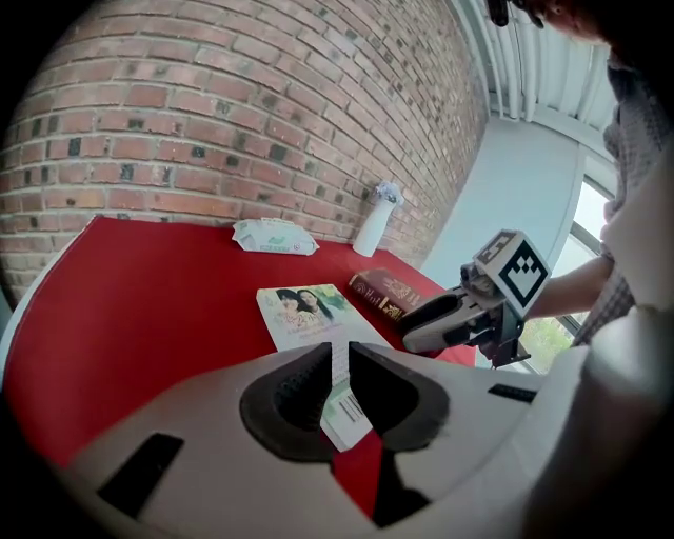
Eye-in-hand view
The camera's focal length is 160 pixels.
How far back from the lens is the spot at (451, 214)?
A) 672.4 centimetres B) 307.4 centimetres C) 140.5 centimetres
C
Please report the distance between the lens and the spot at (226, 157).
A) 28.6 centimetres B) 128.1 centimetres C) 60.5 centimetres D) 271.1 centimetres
A
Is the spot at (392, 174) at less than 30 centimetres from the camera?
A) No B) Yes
A
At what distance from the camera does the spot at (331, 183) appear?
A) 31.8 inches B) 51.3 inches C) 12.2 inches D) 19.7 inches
D
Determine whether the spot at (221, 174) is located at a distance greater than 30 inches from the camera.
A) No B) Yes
A
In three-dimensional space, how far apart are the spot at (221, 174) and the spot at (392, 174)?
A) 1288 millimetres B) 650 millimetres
B
